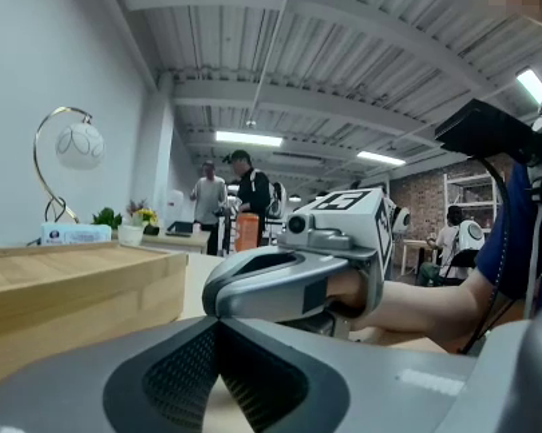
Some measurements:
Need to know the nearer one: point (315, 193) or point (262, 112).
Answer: Point (262, 112)
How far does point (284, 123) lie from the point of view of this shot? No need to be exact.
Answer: 390cm
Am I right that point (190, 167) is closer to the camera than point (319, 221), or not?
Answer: No
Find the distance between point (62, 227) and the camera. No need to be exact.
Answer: 23cm
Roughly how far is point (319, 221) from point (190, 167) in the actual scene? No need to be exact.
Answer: 501cm
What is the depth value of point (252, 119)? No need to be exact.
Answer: 365cm
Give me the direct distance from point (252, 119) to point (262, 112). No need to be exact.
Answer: 26cm
